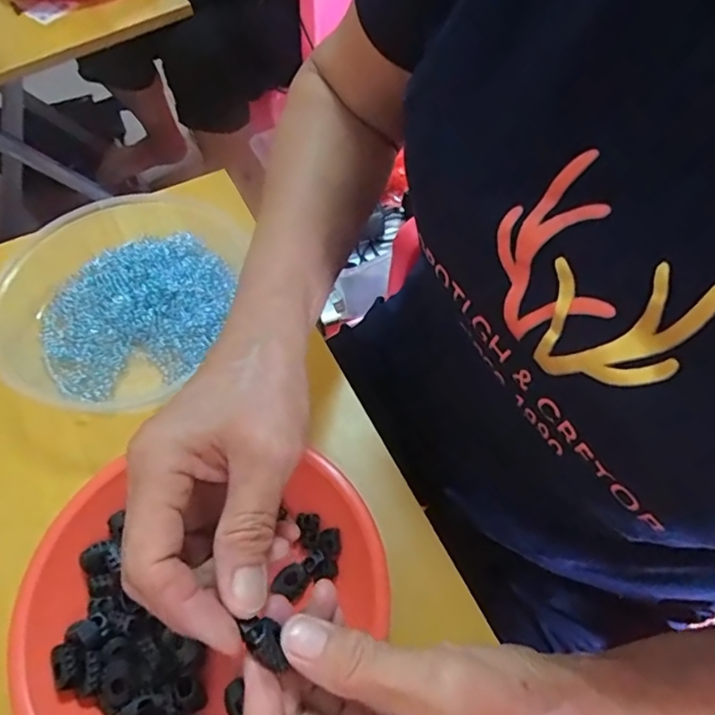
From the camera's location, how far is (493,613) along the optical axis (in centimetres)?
39.1

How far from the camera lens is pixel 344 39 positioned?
34.6 cm

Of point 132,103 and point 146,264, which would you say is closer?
point 146,264

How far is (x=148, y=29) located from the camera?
28.17 inches

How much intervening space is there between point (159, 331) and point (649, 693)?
0.355 m

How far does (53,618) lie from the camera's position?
302 millimetres

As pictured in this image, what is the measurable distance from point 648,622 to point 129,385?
1.381 feet

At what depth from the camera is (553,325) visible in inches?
8.40

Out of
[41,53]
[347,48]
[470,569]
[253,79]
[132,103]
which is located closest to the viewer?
[347,48]

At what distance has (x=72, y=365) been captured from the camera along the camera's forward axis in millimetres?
395

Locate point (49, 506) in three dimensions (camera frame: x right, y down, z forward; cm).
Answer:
(-19.6, 9.5, 34.9)

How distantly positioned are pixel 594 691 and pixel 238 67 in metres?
0.873

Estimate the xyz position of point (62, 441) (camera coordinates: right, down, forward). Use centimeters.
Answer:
(-20.1, 5.7, 37.5)

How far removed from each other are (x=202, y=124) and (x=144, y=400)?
611 mm

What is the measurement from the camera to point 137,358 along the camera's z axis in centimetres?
39.9

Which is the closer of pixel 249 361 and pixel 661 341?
pixel 661 341

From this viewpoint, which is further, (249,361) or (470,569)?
(470,569)

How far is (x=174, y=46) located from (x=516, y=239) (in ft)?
2.366

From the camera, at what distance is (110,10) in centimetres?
72.3

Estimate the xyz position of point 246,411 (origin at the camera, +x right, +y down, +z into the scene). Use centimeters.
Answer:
(-4.5, 2.2, 22.0)

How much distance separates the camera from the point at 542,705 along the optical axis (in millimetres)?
201

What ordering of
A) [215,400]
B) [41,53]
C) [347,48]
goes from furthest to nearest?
[41,53]
[347,48]
[215,400]

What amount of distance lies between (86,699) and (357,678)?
171 millimetres
